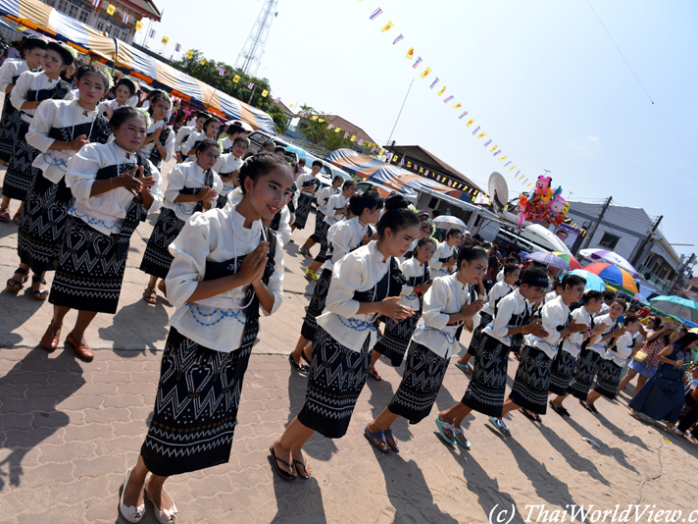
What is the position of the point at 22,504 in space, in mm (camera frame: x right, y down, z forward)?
(-1587, 1177, 2114)

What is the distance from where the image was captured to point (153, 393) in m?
3.36

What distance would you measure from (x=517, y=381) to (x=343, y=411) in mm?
2977

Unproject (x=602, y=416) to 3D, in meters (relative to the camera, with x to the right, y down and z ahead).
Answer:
(4.48, 2.74, 8.00)

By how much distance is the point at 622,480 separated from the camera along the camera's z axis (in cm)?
563

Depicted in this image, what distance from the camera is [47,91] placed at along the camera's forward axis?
4579 mm

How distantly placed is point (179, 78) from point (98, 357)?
693 inches

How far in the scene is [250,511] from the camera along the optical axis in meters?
2.67

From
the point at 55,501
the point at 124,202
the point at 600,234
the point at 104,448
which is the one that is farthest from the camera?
the point at 600,234

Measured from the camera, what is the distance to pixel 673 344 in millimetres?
8151

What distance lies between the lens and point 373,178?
23.8m

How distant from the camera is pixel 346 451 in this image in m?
3.76

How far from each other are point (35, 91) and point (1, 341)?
2.82 m

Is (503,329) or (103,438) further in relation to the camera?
(503,329)

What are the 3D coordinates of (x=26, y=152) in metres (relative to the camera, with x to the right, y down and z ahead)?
(-3.38, -1.15, 4.58)

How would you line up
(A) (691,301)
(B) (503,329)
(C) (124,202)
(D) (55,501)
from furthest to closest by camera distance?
1. (A) (691,301)
2. (B) (503,329)
3. (C) (124,202)
4. (D) (55,501)

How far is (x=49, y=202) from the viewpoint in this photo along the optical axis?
11.6ft

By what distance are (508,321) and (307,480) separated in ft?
7.92

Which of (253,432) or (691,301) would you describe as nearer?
(253,432)

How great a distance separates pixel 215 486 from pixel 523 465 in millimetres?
3606

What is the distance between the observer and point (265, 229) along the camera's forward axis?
237cm

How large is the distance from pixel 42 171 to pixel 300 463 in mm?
3132

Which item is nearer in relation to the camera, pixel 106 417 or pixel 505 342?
pixel 106 417
